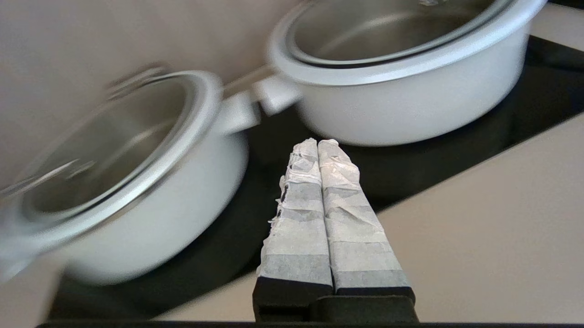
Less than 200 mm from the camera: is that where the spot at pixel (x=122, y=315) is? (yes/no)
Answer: no
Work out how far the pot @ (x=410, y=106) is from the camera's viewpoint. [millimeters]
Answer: 323 mm
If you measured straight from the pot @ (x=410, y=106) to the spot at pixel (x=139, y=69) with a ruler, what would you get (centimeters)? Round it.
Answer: 49 cm
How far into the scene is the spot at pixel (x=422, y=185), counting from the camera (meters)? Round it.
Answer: 0.33 m
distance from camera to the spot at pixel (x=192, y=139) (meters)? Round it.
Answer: 0.34 m
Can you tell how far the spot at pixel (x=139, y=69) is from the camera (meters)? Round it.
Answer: 0.55 m
